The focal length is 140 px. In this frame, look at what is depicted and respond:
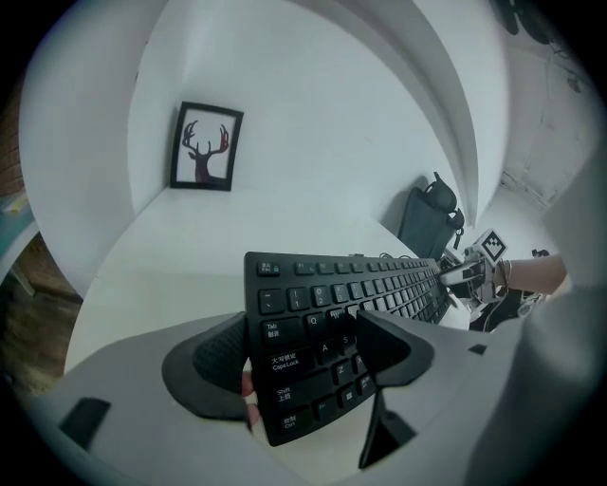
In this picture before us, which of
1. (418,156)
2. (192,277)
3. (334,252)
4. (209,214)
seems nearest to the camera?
(192,277)

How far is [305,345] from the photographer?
91mm

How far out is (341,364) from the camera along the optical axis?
9.0 cm

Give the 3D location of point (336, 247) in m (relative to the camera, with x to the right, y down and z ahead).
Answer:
(0.072, 0.010, 0.327)

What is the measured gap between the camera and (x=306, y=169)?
429 mm

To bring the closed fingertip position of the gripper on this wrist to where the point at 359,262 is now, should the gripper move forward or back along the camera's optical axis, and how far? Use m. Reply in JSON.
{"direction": "forward", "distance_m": 0.023}

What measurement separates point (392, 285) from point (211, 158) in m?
0.43

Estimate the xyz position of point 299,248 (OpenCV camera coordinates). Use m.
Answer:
(-0.011, 0.010, 0.273)

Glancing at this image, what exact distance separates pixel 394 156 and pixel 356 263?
648 millimetres

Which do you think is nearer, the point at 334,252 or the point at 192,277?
the point at 192,277

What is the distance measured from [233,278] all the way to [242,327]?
0.10m

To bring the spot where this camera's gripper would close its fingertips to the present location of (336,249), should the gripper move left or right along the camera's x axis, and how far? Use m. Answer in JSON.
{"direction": "right", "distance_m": 0.063}

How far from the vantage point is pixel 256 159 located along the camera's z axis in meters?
0.35

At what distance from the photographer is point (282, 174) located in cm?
40.9

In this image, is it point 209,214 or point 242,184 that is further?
point 242,184

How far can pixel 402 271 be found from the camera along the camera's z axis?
0.516 feet

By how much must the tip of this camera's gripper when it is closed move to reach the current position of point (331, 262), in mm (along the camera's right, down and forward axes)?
(15, -37, 11)

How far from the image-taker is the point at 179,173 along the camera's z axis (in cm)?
25.2

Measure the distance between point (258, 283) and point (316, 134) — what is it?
449 mm

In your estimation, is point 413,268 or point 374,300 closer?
point 374,300

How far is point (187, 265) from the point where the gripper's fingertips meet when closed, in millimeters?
166

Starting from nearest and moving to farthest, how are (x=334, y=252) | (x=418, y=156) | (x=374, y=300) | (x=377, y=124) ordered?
(x=374, y=300), (x=334, y=252), (x=377, y=124), (x=418, y=156)

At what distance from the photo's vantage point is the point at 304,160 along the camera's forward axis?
408 millimetres

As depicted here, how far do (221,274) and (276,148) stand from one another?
1.184 feet

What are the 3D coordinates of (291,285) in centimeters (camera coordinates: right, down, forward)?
(-1.0, 3.1, 10.3)

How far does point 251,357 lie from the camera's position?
0.251 feet

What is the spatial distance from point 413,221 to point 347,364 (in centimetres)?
86.3
